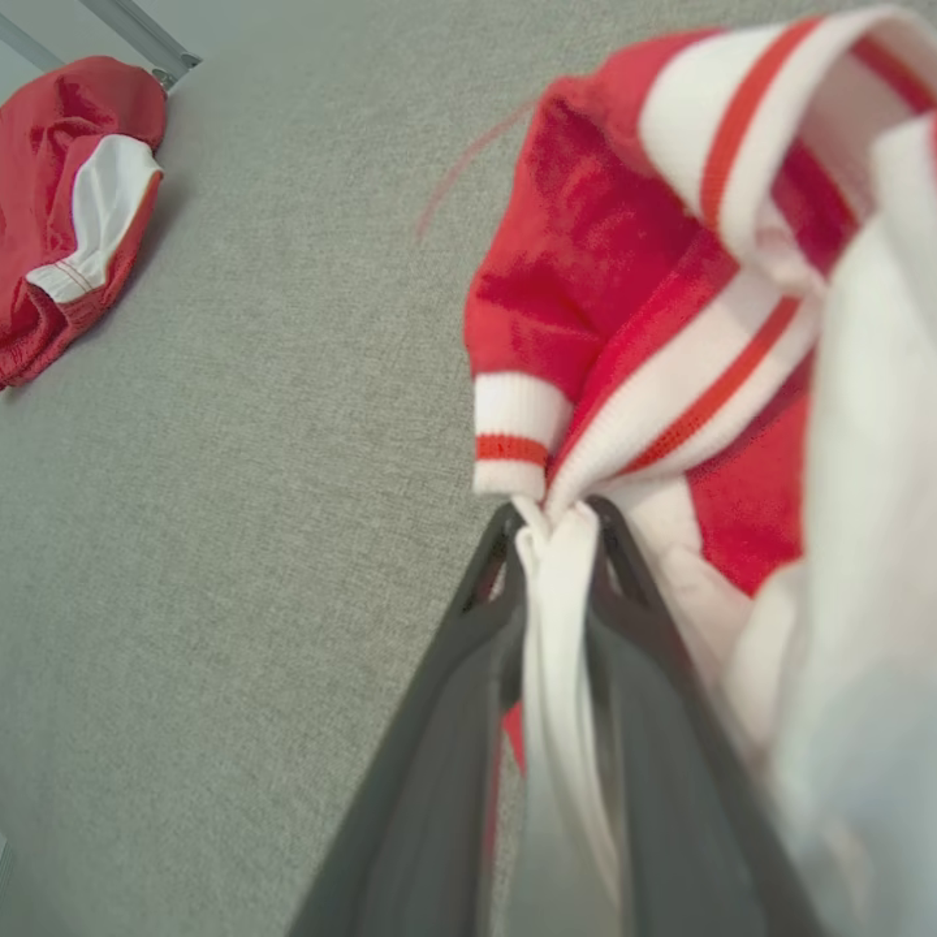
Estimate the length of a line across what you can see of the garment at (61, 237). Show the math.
Physical size ≈ 18.6 cm
Edge pixels: (39, 372), (91, 57)
Size in pixels = sqrt((91 - 39)^2 + (372 - 57)^2) = 319 px
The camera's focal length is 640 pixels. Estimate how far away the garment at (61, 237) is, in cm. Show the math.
Distance = focal length * physical size / size in pixels = 640 * 18.6 / 319 = 37.3 cm
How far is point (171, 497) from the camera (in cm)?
24.6
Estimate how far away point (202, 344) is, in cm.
27.0
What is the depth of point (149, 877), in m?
0.202
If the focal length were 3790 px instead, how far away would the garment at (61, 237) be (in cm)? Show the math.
Distance = focal length * physical size / size in pixels = 3790 * 18.6 / 319 = 221.0 cm
